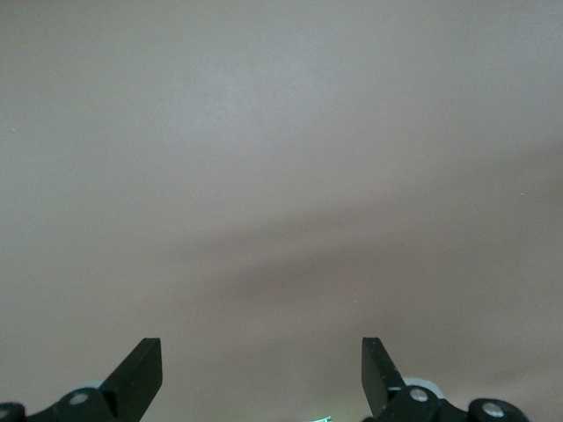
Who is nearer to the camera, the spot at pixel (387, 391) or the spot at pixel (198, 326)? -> The spot at pixel (387, 391).
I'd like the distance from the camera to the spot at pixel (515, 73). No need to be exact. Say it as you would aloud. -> Twenty-two inches.
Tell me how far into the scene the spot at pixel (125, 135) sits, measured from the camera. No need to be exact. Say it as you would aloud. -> Twenty-one inches.
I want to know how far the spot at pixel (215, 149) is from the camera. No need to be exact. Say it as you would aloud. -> Twenty-two inches.
